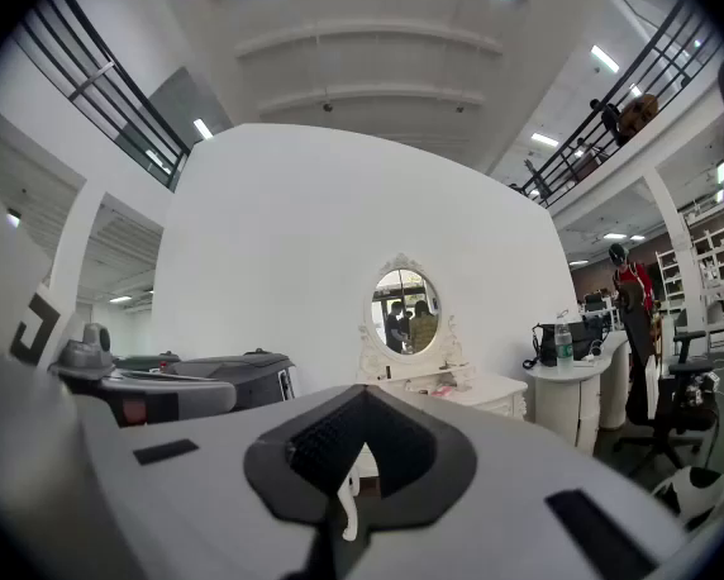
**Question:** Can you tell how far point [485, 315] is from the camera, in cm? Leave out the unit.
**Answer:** 117.1

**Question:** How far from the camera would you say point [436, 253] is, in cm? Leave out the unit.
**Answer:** 125.3

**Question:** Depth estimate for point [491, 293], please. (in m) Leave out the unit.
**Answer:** 1.208

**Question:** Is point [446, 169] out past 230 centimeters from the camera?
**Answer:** No

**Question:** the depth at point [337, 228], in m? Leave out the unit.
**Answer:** 1.256

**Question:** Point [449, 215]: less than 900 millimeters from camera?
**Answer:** No

